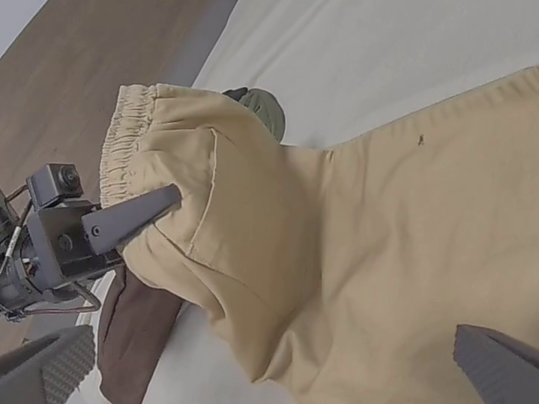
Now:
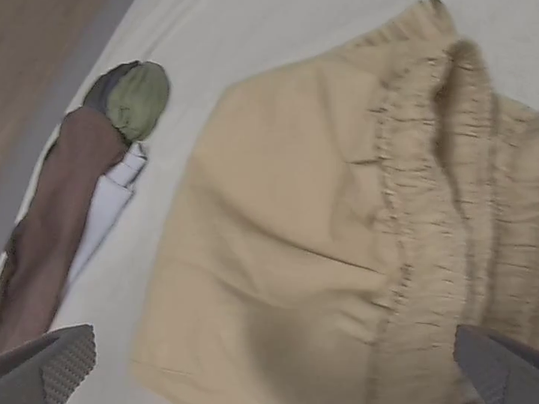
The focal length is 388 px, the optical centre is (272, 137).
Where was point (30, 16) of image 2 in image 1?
[126, 40]
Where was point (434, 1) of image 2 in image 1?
out of view
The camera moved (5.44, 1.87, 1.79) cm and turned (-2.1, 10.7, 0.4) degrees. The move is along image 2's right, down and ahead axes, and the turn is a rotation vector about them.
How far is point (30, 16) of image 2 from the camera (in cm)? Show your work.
Match in image 1: (126, 40)
Lens distortion: too large to triangulate
Depth by eye ≈ 95.0 cm
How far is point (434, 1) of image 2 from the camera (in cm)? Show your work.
Match in image 1: out of view, so can't triangulate
Depth by eye ≈ 22.7 cm
